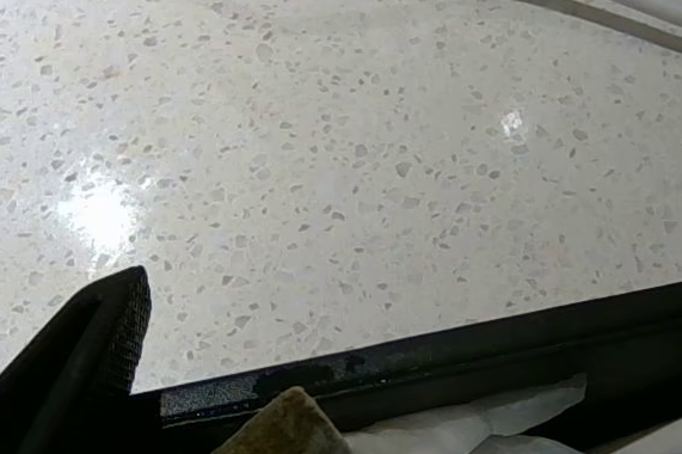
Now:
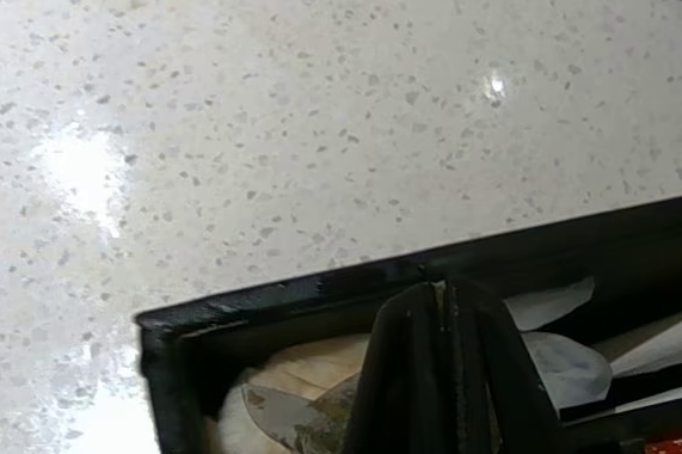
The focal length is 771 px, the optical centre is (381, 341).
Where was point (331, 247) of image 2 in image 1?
[313, 338]
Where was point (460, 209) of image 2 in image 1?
[455, 292]
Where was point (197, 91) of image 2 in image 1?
[171, 166]
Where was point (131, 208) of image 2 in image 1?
hidden
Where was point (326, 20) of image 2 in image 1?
[311, 87]
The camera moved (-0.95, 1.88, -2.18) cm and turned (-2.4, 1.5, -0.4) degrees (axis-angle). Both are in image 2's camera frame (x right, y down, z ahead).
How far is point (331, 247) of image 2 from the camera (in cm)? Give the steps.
In image 1: (313, 338)
Lens distortion: small
With the camera's turn undone = (313, 338) rotated by (2.4, -1.5, 0.4) degrees = (293, 305)
Shift in y = 305 - 247 = 58 px
Pixels from centre = 305 - 341 = -36 px
Depth = (focal length * move down - pixels from centre * move ahead) / shift = (771 * 1.88 - (-36) * (-2.18)) / 58 = (1449.48 - 78.48) / 58 = 1371 / 58 = 23.6 cm
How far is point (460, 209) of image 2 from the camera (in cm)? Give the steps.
In image 1: (455, 292)
Lens distortion: small
With the camera's turn undone = (455, 292) rotated by (2.4, -1.5, 0.4) degrees = (435, 260)
Shift in y = 260 - 209 = 51 px
Pixels from centre = 260 - 341 = -81 px
Depth = (focal length * move down - pixels from centre * move ahead) / shift = (771 * 1.88 - (-81) * (-2.18)) / 51 = (1449.48 - 176.58) / 51 = 1272.9 / 51 = 25.0 cm
